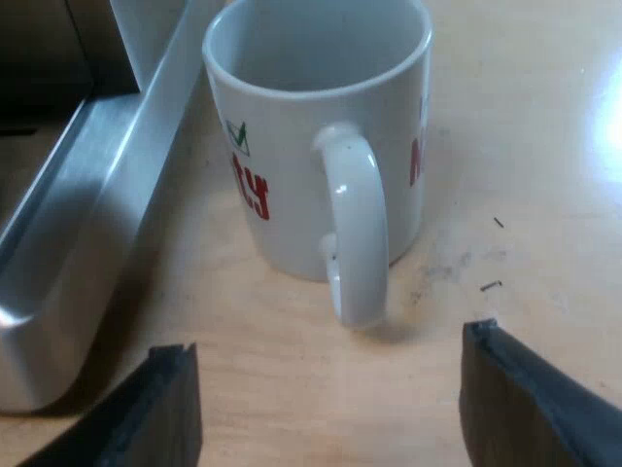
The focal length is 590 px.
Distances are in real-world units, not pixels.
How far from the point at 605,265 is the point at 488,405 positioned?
0.180 m

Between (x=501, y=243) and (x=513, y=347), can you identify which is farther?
(x=501, y=243)

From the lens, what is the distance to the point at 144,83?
0.913 ft

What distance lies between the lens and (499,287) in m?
0.255

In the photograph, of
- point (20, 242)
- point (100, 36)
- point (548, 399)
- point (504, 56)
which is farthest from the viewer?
point (504, 56)

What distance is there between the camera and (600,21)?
0.391 meters

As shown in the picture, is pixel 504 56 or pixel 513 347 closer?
pixel 513 347

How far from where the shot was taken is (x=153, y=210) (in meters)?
0.302

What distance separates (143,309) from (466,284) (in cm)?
14.1

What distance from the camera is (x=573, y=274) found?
0.257 m

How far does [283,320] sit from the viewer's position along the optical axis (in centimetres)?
25.1

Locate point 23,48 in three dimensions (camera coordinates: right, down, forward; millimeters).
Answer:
(-130, -86, 262)

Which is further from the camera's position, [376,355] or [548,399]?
[376,355]

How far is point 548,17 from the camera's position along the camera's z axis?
1.312 ft

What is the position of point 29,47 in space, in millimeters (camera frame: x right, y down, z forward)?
(-127, -86, 262)

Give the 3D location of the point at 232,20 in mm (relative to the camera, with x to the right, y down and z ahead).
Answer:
(-34, -87, 232)

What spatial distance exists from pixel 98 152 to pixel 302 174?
93 millimetres

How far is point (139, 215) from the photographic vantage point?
260mm

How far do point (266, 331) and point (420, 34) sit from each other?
0.430ft

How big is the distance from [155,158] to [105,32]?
0.057 metres

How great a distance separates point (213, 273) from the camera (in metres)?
0.271

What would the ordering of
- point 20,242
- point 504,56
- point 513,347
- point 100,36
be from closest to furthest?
1. point 513,347
2. point 20,242
3. point 100,36
4. point 504,56

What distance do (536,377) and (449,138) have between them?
0.244 metres
